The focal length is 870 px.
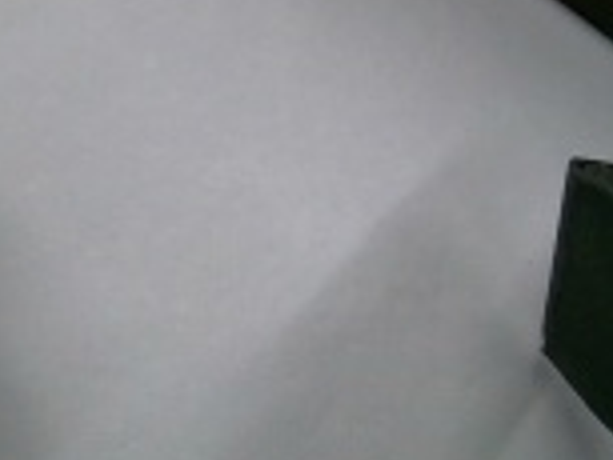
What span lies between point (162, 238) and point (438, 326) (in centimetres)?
3.6

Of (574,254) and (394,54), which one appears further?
(394,54)

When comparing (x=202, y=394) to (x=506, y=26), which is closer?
(x=202, y=394)

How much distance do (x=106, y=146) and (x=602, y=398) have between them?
2.57 inches

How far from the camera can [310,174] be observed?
0.12m

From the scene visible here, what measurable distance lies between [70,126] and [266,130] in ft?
0.09

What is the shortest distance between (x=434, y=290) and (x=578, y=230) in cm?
2.5

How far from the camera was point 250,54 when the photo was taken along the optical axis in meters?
0.12

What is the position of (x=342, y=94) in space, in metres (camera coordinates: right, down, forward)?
(0.005, -0.019, 0.124)

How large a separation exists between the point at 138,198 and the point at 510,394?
0.170 feet

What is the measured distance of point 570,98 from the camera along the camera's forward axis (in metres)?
0.13

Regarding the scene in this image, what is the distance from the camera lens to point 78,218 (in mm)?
109

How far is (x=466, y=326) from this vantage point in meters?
0.12

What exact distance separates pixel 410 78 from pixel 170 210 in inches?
1.58

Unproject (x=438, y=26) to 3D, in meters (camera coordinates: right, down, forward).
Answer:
(0.019, -0.030, 0.131)

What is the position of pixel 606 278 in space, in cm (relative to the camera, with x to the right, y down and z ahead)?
(2.9, 0.4, 9.1)

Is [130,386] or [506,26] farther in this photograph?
[506,26]

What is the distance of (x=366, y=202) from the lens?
0.12 metres

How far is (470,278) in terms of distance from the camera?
117 millimetres

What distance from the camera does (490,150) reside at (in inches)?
4.91

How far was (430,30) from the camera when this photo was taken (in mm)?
130
